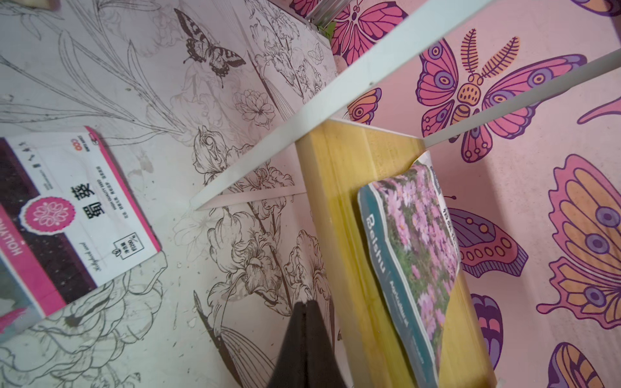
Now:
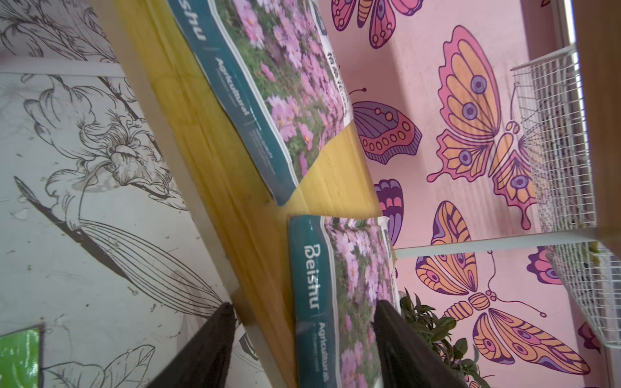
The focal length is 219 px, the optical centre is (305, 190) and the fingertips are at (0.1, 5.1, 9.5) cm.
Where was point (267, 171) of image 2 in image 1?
[421, 379]
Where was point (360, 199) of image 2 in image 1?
[475, 360]
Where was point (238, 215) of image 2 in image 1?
out of view
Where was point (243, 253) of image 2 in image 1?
out of view
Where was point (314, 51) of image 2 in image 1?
[434, 216]
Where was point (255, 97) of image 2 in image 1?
[411, 305]
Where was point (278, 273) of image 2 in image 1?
out of view
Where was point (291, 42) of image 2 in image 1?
[422, 220]
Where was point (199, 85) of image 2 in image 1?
[377, 305]
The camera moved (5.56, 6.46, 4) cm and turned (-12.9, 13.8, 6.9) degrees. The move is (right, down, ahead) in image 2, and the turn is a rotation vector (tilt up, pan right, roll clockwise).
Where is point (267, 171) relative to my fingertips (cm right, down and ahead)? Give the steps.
Match in image 1: (421, 379)
Lens distortion: small, but non-square pixels can throw off triangulation
Depth: about 10.2 cm
Right of the camera = (x - centre x) * depth / focal length = (267 - 305) * 10.2 / 219 = -1.8 cm
Down from the camera = (y - centre y) * depth / focal length = (171 - 190) * 10.2 / 219 = -0.9 cm
Offset = (right, down, depth) - fingertips = (-1.8, -0.9, 10.2) - (0.1, 5.1, 9.5) = (-1.9, -6.0, 0.7) cm
Would closing now pinch that exact spot? no
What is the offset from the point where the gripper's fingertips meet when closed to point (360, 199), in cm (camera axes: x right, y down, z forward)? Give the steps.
Match in image 1: (475, 360)
Lens distortion: small, but non-square pixels can throw off triangulation
Depth: about 20.5 cm
Right of the camera = (x - centre x) * depth / focal length = (360 - 305) * 20.5 / 219 = 5.1 cm
Down from the camera = (y - centre y) * depth / focal length = (199 - 190) * 20.5 / 219 = 0.8 cm
Offset = (right, down, depth) - fingertips = (5.1, 0.8, 20.5) - (0.1, 5.1, 9.5) = (5.0, -4.3, 11.0) cm
Would closing now pinch that exact spot? no
